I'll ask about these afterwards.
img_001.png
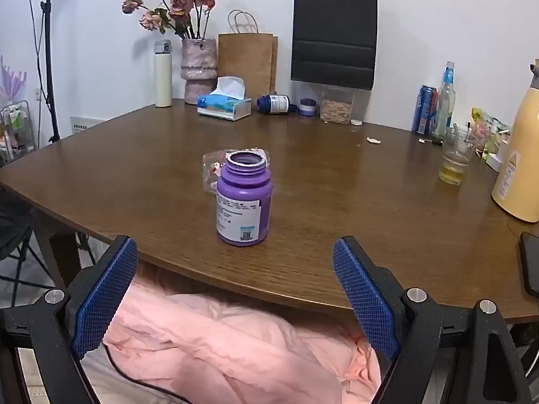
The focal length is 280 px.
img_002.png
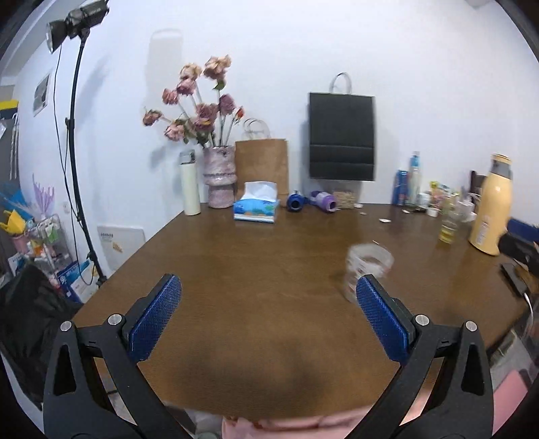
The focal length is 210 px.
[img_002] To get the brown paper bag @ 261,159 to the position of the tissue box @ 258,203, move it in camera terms 0 cm to the left, 18 cm down and 12 cm back.
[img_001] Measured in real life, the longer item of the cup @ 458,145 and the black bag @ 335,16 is the black bag.
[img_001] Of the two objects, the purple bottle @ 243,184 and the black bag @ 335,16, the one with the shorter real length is the purple bottle.
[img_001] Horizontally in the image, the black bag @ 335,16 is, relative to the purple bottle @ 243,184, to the right.
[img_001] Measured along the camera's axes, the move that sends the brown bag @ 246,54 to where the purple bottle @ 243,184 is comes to 3 cm to the left, 39 cm down and 64 cm back.
